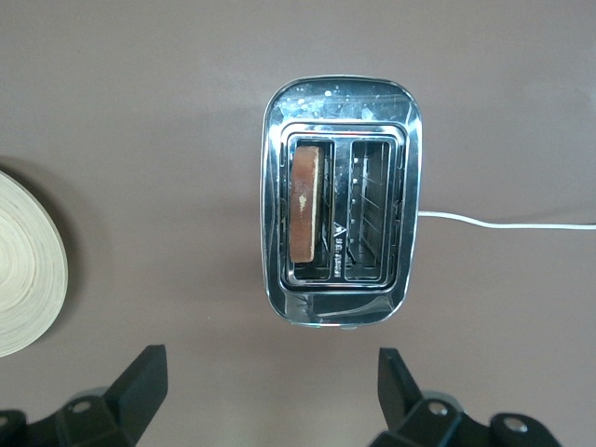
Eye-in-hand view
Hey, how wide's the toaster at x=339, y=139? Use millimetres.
The toaster at x=339, y=139: about 155 mm.
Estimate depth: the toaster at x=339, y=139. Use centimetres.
Close to 33.8 cm.
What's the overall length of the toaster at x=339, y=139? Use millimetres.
around 249 mm
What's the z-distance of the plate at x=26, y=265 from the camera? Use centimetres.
Roughly 53.2 cm.
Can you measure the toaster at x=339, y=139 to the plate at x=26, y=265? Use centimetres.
approx 50.5 cm
